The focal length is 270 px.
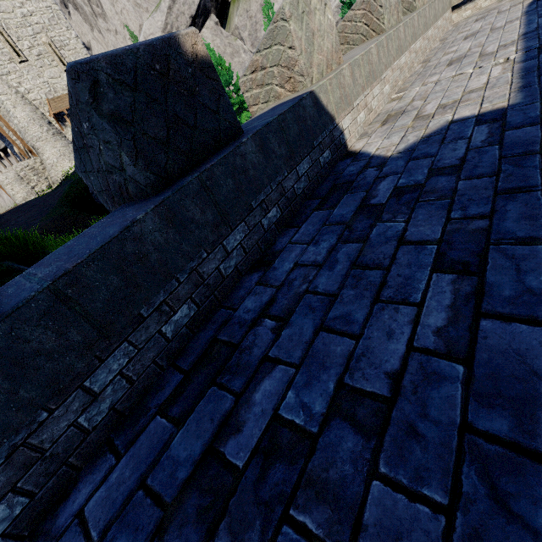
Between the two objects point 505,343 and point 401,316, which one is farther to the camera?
point 401,316

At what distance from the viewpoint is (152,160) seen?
229cm

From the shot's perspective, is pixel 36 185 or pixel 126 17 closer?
pixel 36 185

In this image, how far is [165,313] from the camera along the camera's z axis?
2.18 meters

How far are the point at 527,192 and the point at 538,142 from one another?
881mm

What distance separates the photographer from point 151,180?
229 centimetres

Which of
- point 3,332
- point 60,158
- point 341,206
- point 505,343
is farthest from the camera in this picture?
point 60,158

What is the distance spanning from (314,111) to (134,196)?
2545 millimetres

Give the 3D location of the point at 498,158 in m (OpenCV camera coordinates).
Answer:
(2.10, -1.04, 2.50)

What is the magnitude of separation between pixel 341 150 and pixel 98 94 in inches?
131

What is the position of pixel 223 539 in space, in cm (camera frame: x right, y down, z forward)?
(-21, 120, 121)

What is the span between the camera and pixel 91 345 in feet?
5.87

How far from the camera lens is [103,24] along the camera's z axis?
45.8m

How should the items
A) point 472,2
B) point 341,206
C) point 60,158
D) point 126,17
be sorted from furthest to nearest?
1. point 126,17
2. point 60,158
3. point 472,2
4. point 341,206

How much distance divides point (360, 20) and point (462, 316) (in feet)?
24.9

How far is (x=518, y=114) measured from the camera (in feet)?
9.70

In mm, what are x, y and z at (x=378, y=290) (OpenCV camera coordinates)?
(763, 142, 1931)

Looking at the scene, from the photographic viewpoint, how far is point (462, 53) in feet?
19.9

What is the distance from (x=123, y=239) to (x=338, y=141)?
351cm

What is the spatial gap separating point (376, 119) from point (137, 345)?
5303 mm

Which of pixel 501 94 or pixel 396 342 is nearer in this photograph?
pixel 396 342

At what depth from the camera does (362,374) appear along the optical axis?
4.94ft

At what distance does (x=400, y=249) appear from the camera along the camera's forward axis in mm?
2141
